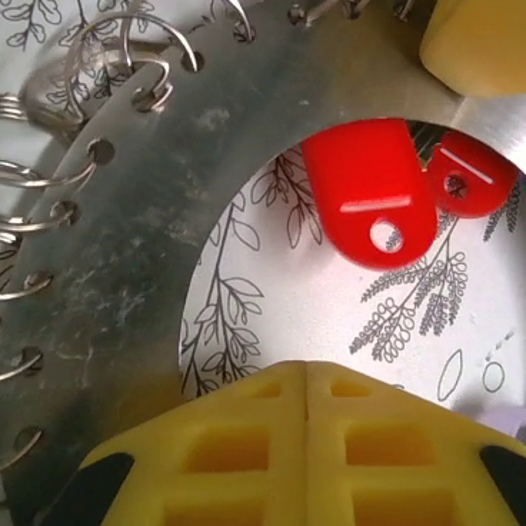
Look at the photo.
<question>Sorting detections by x descending, would the red-tagged key near (368, 179) come before or after an object sitting exactly at the image centre?
A: after
B: before</question>
<answer>B</answer>
<question>Should the operator aim the camera further right or left to frame the thin metal plate near (105, 325) in the middle?
A: left
B: right</question>
<answer>A</answer>
